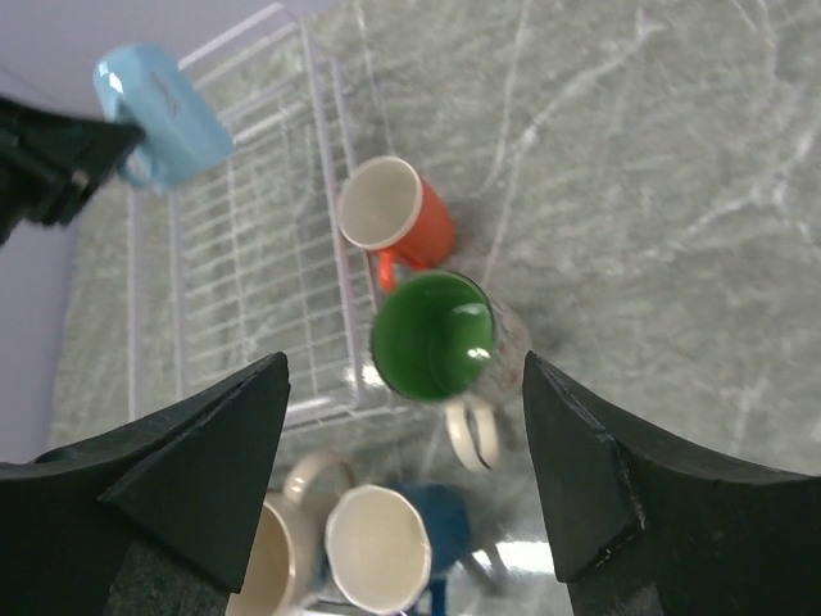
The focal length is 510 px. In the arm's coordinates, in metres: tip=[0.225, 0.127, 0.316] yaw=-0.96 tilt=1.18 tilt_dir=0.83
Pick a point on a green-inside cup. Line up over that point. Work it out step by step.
Green-inside cup: pixel (436, 334)
Where the gripper would land: (588, 410)
Error right in the picture ≈ -0.129 m
Error up in the picture ≈ 0.072 m
Picture right, in the arm's axes = (cos(yaw), sin(yaw)) = (cos(-0.96), sin(-0.96)) = (0.574, -0.819)
Picture up, in the arm's axes = (-sin(yaw), cos(yaw)) = (0.819, 0.574)
Move = error right × picture right + error up × picture up = -0.129 × (0.574, -0.819) + 0.072 × (0.819, 0.574) = (-0.015, 0.147) m
Goal = tip + move = (0.225, 0.127) + (-0.015, 0.147) = (0.210, 0.274) m
Distance to move = √((-0.015)² + 0.147²) = 0.148 m
Lined up before moving (within 0.02 m)? 0.148 ≥ 0.02, so no
